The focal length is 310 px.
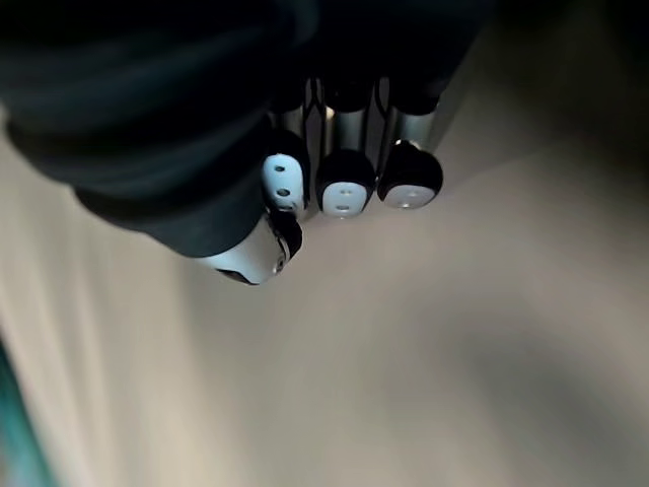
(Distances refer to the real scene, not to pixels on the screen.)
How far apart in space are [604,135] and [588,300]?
70 millimetres

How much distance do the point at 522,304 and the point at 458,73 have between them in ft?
0.36

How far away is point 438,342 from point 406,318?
0.02m

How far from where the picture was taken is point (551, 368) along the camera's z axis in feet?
0.45

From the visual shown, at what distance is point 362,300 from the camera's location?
15.9 cm

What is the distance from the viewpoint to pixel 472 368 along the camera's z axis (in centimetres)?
14.4

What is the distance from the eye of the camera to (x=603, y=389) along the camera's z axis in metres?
0.13

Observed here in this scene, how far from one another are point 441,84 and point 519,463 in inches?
6.44

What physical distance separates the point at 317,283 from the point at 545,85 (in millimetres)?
138

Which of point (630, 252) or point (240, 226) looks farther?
point (630, 252)

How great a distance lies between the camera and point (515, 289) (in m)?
0.14

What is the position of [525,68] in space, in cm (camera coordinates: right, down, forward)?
(9.3, -8.3, 13.6)

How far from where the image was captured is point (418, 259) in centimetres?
15.0

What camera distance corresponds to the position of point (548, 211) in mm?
134

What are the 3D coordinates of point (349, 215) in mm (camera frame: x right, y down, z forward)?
(12, -15, 114)

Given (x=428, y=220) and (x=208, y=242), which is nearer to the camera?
(x=208, y=242)

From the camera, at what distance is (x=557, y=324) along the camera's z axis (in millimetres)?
134

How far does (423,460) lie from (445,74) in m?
0.17

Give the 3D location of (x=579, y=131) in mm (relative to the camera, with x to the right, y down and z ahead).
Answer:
(113, -53, 130)

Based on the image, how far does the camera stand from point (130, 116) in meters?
0.05

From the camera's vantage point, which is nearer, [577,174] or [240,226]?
[240,226]
